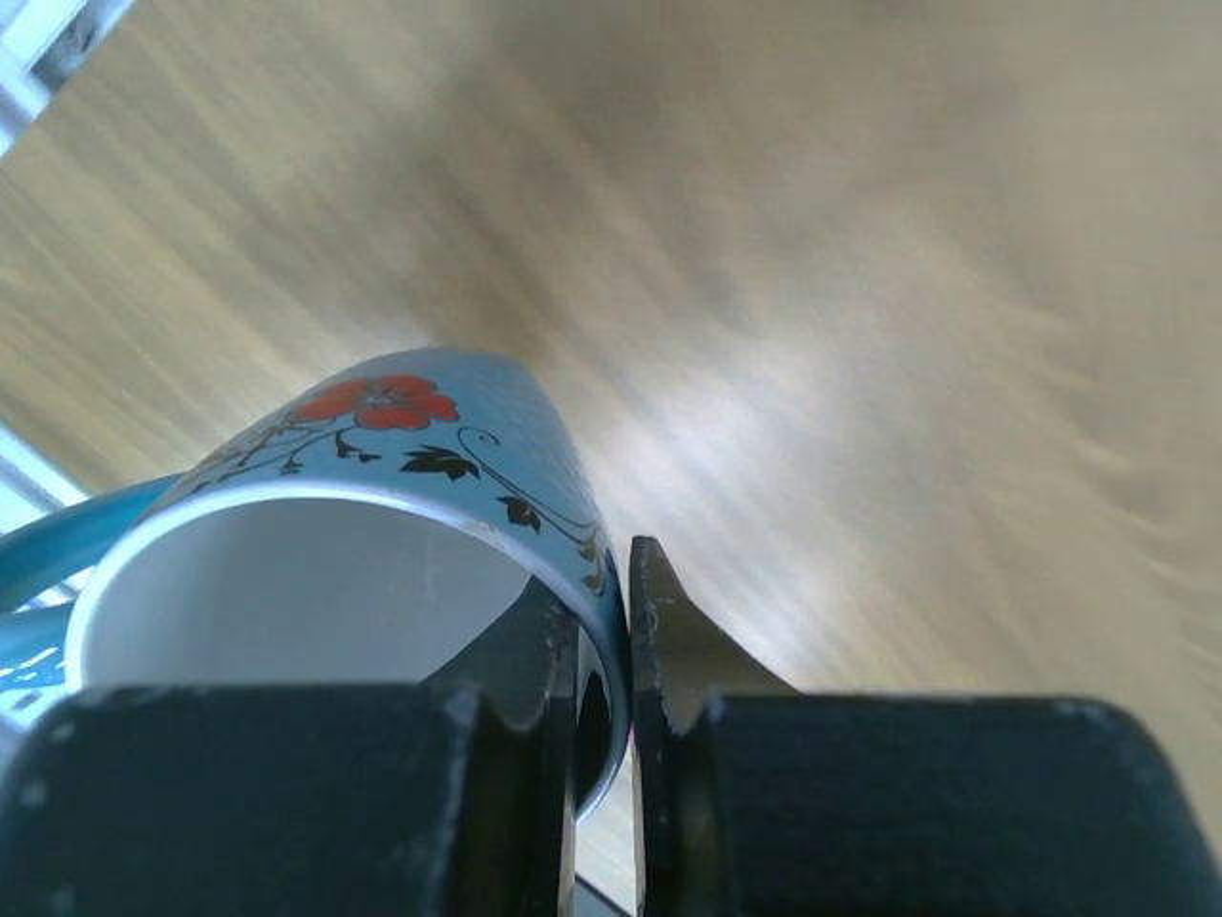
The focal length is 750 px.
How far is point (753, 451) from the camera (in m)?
0.25
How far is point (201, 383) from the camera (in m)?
0.24
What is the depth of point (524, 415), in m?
0.14
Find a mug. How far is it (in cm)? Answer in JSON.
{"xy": [363, 530], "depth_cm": 16.5}
